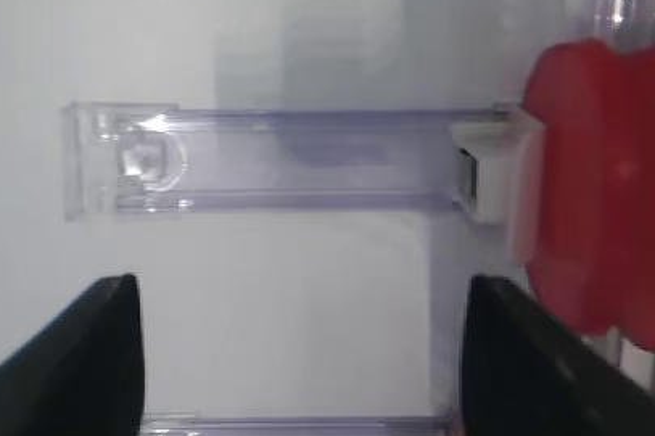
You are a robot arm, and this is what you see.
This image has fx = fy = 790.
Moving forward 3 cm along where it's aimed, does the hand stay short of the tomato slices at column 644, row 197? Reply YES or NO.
YES

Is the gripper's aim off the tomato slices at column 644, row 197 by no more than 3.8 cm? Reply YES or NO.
NO

